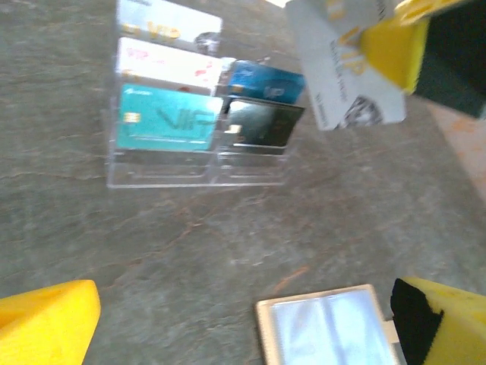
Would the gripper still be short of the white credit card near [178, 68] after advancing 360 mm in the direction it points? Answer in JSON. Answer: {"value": false}
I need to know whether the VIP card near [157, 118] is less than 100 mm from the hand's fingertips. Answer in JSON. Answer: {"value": false}
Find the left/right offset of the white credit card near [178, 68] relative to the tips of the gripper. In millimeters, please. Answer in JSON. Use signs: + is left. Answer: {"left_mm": 56}
